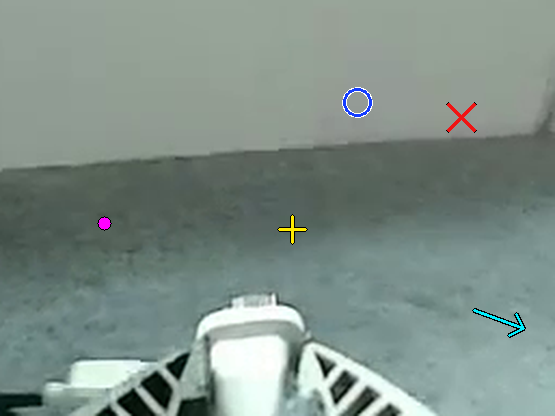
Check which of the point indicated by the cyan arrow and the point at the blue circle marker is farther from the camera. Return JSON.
{"result": "point at the blue circle marker"}
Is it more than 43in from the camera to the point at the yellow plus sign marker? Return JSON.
{"result": false}
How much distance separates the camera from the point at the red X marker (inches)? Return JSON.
{"result_in": 27.1}
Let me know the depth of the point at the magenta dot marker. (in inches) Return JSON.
{"result_in": 18.5}
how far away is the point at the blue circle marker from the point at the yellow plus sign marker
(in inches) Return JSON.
{"result_in": 6.0}
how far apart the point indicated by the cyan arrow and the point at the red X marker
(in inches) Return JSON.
{"result_in": 10.4}
